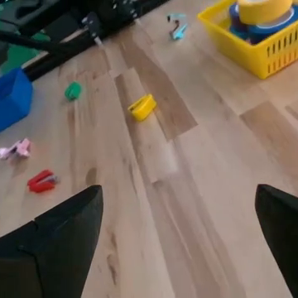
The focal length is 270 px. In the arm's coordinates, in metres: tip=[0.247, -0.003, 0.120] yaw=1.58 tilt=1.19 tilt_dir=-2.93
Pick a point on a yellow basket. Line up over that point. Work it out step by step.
Yellow basket: at (277, 45)
Spot straight below the gripper: (253, 290)
Gap right in the image ~ 0.091 m
Gap up in the image ~ 0.225 m
Image right, in the arm's axes = (cos(yaw), sin(yaw)) = (cos(1.58), sin(1.58)) = (-0.009, 1.000)
Image up, in the arm's axes = (-sin(yaw), cos(yaw)) = (-1.000, -0.009)
Move = gap right * image right + gap up * image up = 0.091 * (-0.009, 1.000) + 0.225 * (-1.000, -0.009) = (-0.226, 0.089) m
Target = tip + move = (0.247, -0.003) + (-0.226, 0.089) = (0.021, 0.086) m
Distance to move = sqrt((-0.226)**2 + 0.089**2) = 0.243 m
Lined up before the move (within 0.02 m)? 0.243 >= 0.02, so no
